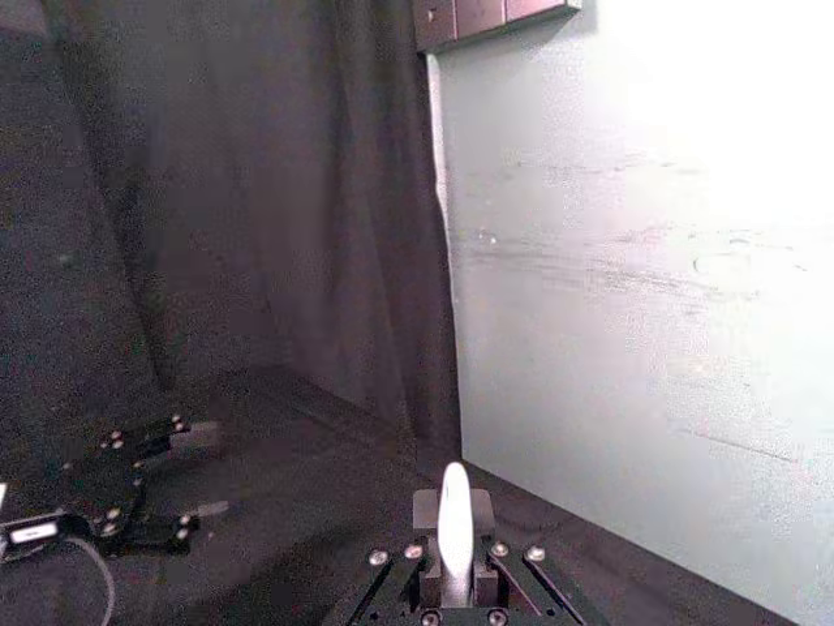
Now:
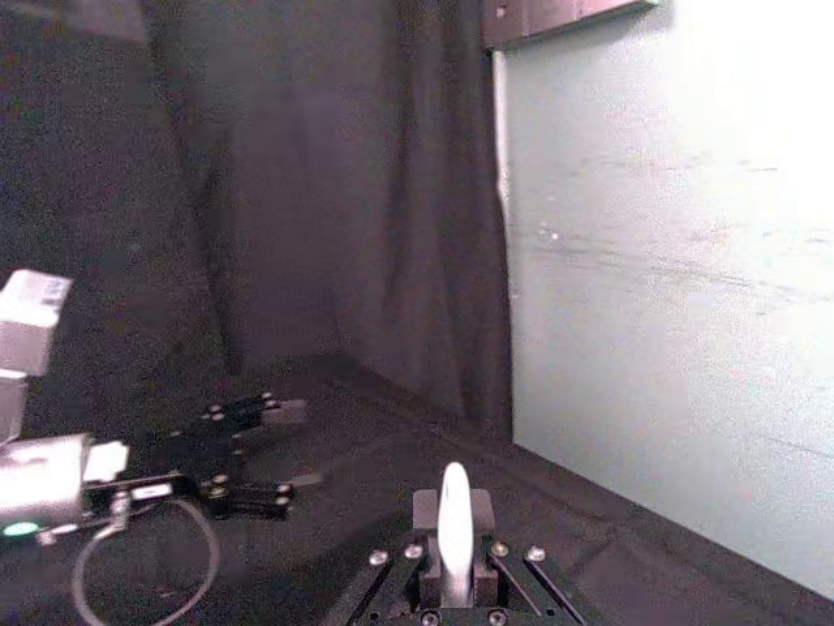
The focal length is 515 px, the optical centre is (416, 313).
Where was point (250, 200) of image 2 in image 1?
[176, 208]
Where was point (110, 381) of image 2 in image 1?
[23, 405]
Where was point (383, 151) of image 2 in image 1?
[317, 156]
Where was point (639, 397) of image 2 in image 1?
[579, 398]
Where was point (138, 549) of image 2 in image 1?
[36, 594]
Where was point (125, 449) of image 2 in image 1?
[4, 487]
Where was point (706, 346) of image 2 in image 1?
[640, 346]
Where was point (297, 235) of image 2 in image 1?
[229, 244]
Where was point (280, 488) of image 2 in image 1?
[183, 520]
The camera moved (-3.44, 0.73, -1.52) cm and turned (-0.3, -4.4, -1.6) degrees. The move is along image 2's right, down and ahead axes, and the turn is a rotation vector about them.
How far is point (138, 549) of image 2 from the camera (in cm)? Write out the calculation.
In image 1: (36, 594)
Lens distortion: small
Without the rotation = (36, 594) rotated by (0.3, 4.4, 1.6) degrees = (88, 567)
Parallax in x = 88 − 138 = -50 px
Pixels from centre = 88 − 416 = -328 px
Depth = (focal length × move right − pixels from centre × move ahead) / parallax = (515 × (-3.44) − (-328) × (-1.52)) / (-50) = (-1771.6 − 498.56) / (-50) = -2270.16 / (-50) = 45.4 cm
